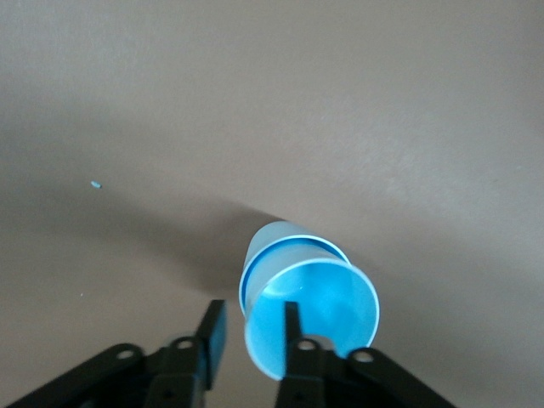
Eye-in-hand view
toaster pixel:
Not in the image.
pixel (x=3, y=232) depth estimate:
26.0 centimeters.
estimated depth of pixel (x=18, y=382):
28.4 centimeters.
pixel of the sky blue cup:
(x=319, y=310)
